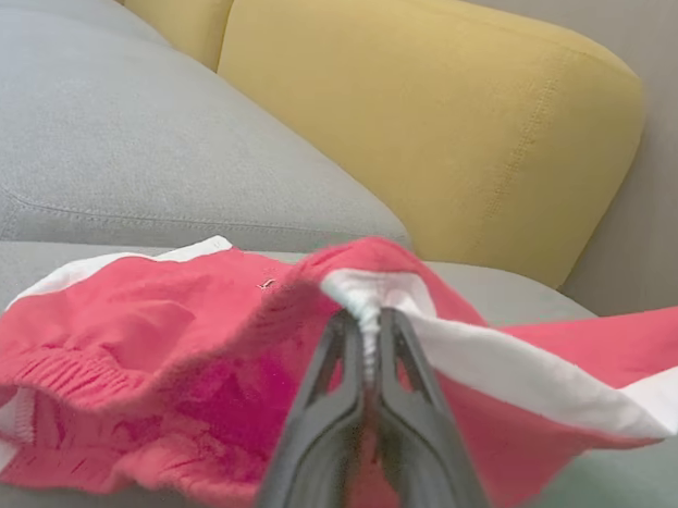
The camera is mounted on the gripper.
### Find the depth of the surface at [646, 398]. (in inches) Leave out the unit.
7.2

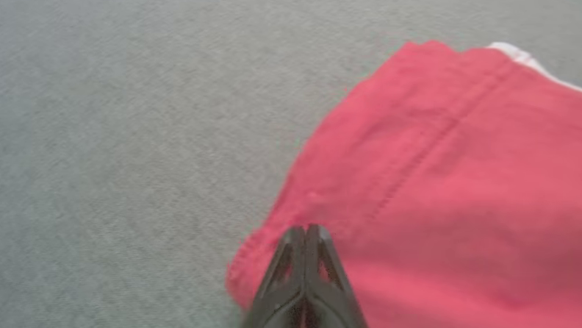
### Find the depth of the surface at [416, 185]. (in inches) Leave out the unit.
4.4

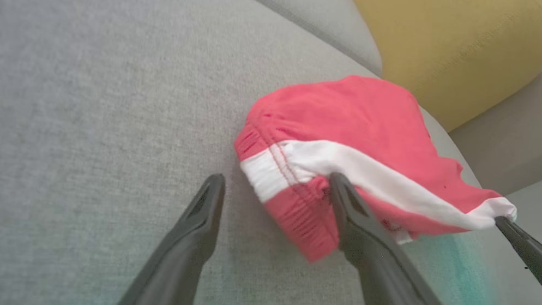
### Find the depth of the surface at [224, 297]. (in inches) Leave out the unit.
4.8

